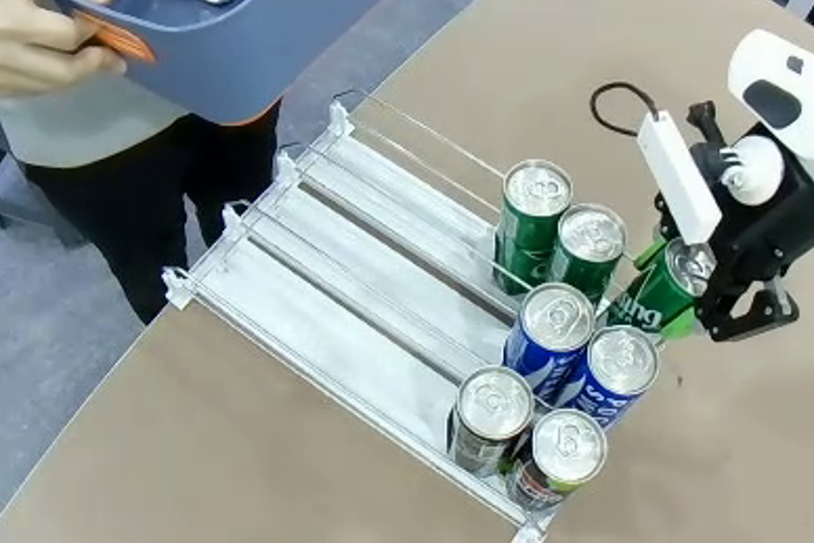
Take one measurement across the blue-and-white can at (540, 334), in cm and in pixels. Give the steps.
Physical size ≈ 4.8 cm
Endpoints: (517, 322), (580, 356)
Apparent size = √((580 - 517)² + (356 - 322)²) = 72 px
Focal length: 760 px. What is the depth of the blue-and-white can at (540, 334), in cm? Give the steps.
Distance = focal length · physical size / apparent size = 760 · 4.8 / 72 = 50.7 cm
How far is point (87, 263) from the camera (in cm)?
154.4
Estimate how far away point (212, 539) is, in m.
0.558
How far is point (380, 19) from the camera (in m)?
1.940
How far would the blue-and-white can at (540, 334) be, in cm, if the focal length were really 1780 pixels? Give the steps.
Distance = focal length · physical size / apparent size = 1780 · 4.8 / 72 = 118.7 cm
